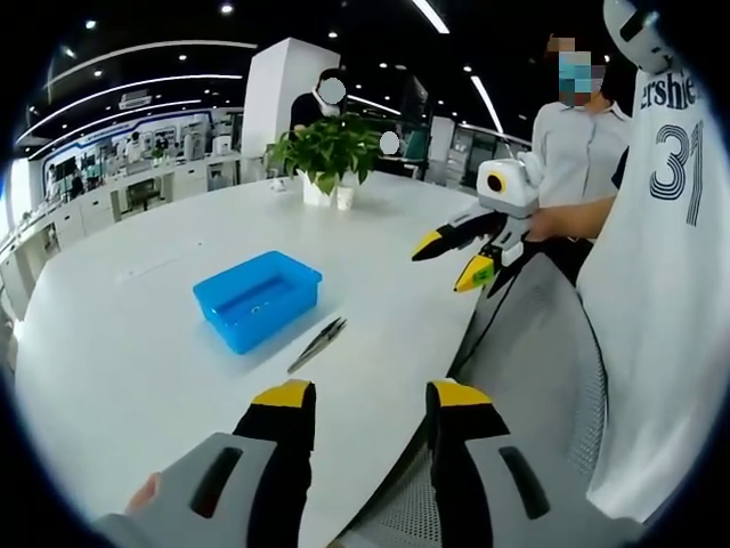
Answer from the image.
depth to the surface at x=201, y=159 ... 248.1 centimeters
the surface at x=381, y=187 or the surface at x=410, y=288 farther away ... the surface at x=381, y=187
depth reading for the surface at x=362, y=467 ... 17.5 centimeters
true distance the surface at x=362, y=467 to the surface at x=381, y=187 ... 130.2 centimeters
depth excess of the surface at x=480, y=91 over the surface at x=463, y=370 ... 286.6 centimeters
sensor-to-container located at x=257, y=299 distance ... 35.8 centimeters
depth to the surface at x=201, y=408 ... 18.8 centimeters
